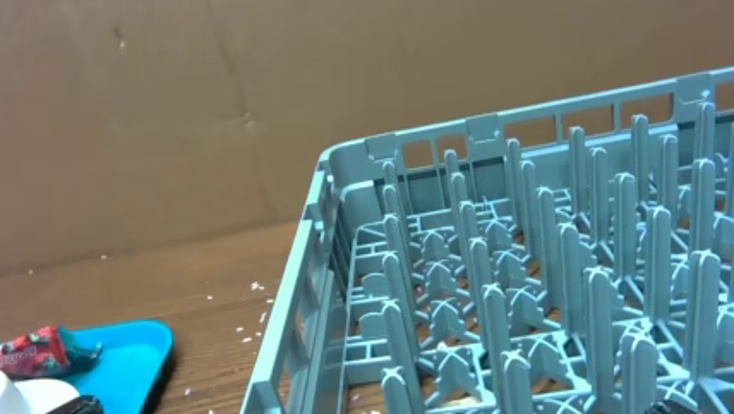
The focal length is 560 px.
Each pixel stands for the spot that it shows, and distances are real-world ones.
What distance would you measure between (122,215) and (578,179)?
0.498m

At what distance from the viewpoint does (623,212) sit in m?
0.380

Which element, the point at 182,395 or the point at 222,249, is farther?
the point at 222,249

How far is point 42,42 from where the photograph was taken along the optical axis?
1.853ft

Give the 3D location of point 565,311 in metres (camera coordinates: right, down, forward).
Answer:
(0.128, 0.068, 0.357)

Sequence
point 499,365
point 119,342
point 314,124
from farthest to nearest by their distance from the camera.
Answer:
point 314,124, point 119,342, point 499,365

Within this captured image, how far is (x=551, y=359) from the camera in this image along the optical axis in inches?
12.94

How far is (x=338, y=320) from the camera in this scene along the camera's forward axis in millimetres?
402

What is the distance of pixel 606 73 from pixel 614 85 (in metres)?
0.017

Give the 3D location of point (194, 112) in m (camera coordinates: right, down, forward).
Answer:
(-0.183, -0.100, 0.594)

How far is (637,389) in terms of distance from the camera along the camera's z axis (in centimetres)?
24.0

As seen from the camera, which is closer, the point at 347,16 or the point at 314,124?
the point at 347,16

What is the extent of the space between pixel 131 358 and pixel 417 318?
0.235 meters

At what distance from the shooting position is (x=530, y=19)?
550 mm

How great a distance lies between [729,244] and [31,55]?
65.1cm

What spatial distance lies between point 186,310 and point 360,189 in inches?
7.75

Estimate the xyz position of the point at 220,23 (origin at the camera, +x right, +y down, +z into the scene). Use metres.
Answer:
(-0.145, -0.181, 0.555)

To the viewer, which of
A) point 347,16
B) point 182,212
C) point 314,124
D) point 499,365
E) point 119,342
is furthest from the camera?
point 182,212

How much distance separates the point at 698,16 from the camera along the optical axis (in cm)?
54.6

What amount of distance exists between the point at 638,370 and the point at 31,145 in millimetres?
629

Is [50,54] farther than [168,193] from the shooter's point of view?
No

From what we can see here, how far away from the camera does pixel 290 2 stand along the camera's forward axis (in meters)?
0.547

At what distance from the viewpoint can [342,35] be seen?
559mm
